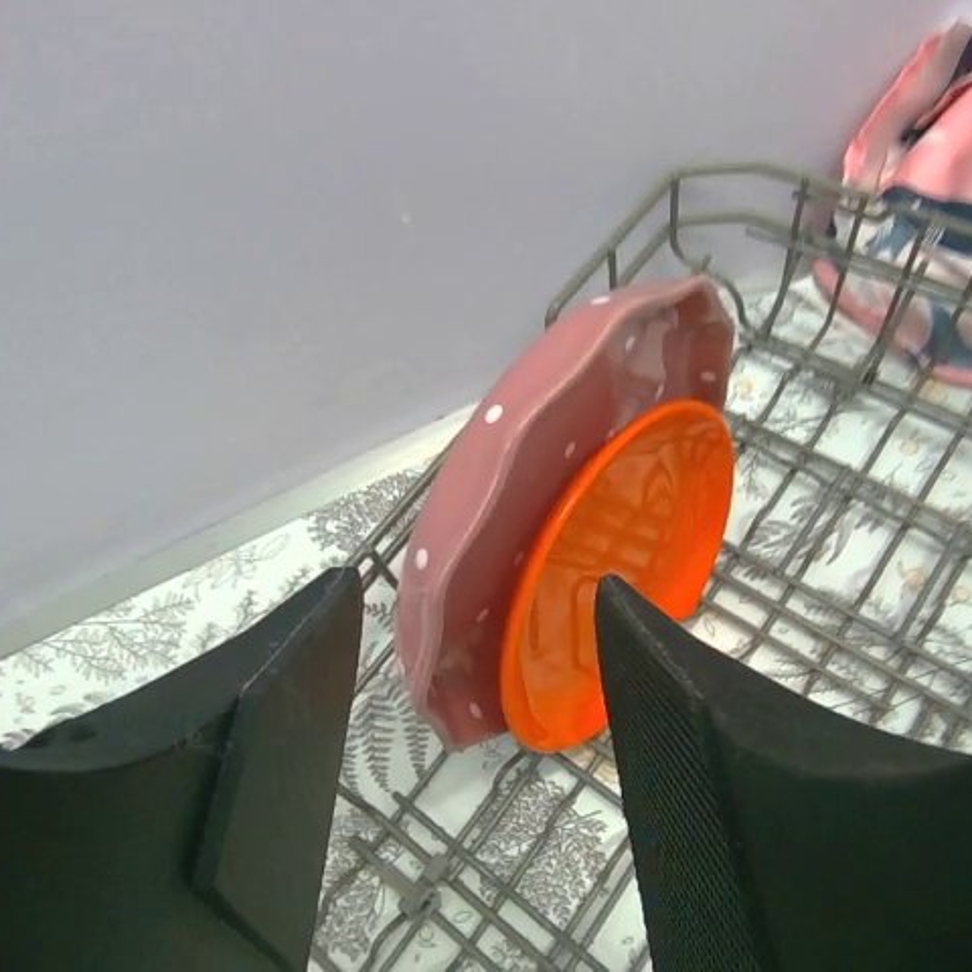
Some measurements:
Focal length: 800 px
In a top-bottom mirrored copy of this photo, which side shows the dish rack at 930,568, right or left?
Answer:
right
If the pink dotted plate at 646,345 gets towed away from the middle of the image, which side goes first, right or left?
Answer:
right
With the least rotation, the arm should get the orange plate at 642,515 off the edge of the image. Should the camera yaw right or left?
Answer:
left
